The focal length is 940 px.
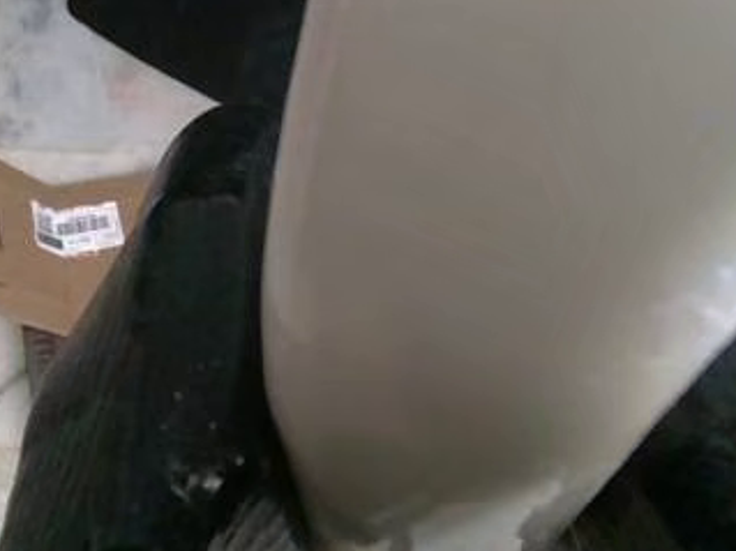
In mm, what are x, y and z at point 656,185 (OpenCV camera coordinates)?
(21, -7, 72)

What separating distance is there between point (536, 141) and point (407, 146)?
10 millimetres

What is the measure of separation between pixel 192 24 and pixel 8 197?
239mm

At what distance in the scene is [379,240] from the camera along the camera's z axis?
0.267 ft

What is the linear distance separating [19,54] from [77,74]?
0.065 metres

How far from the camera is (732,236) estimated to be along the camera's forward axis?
76 mm

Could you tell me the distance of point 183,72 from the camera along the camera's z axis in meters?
0.931

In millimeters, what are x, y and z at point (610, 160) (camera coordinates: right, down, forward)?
(18, -9, 72)

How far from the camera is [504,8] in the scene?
0.220 feet

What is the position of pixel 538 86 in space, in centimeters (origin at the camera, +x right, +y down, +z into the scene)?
(1.2, -1.4, 6.9)

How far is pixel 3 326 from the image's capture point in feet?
2.608

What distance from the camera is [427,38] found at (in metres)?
0.070

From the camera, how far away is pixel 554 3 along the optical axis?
2.59 inches

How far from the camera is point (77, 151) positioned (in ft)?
2.905

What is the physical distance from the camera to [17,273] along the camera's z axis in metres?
0.773

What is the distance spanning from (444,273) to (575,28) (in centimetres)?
2.4

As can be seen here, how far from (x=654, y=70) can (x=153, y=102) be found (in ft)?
2.991

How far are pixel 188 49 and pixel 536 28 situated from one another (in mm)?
875
